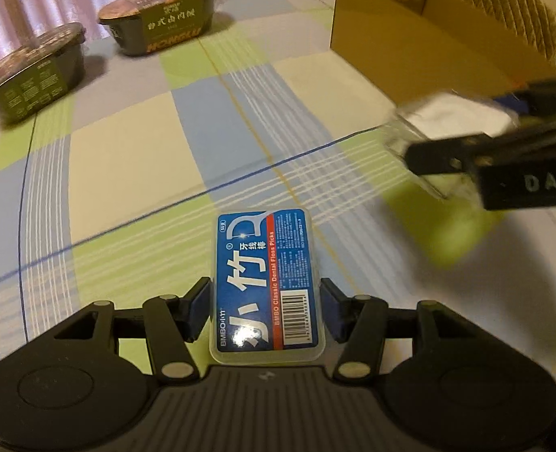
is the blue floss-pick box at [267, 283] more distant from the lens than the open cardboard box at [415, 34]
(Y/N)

N

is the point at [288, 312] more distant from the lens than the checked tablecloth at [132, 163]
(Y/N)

N

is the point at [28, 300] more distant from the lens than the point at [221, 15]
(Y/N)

N

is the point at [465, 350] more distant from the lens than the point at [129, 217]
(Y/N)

N

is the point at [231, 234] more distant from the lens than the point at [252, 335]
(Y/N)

Y

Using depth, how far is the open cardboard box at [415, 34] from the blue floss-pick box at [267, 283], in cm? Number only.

30.1

